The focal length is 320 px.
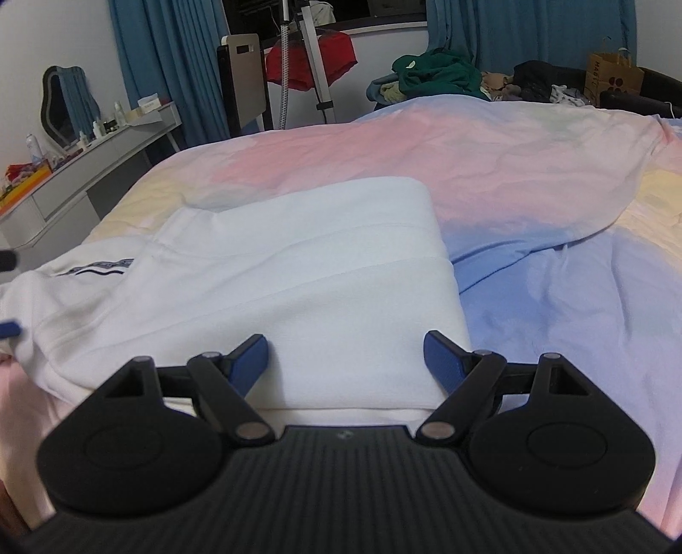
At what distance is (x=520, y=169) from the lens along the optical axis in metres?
0.352

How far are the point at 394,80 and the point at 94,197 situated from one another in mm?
1857

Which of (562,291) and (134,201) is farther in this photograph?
(134,201)

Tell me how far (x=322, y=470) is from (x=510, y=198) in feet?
1.118

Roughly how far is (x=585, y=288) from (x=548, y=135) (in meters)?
0.329

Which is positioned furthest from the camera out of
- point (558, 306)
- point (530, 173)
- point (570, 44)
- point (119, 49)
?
point (119, 49)

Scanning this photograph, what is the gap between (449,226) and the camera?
0.297m

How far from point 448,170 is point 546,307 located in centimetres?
22.9

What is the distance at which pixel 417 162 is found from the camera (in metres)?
0.400

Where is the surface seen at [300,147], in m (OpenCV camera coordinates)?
(-0.082, -0.205, 0.515)

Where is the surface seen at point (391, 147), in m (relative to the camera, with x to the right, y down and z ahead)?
(0.065, -0.177, 0.445)

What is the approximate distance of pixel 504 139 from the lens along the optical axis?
16.23 inches

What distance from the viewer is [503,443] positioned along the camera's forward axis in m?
0.050

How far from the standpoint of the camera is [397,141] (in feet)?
1.494

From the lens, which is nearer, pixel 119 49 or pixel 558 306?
pixel 558 306

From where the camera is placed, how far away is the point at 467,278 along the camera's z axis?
9.64 inches

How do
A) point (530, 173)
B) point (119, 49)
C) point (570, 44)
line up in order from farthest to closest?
point (119, 49) → point (570, 44) → point (530, 173)

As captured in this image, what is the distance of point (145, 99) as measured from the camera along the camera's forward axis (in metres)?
1.568

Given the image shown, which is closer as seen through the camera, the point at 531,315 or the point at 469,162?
the point at 531,315

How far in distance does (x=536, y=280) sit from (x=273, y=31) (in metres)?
2.541

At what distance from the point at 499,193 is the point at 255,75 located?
1278 mm

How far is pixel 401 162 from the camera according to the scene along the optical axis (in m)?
0.407

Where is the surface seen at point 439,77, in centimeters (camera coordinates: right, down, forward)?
(39.2, -81.0, 114.3)
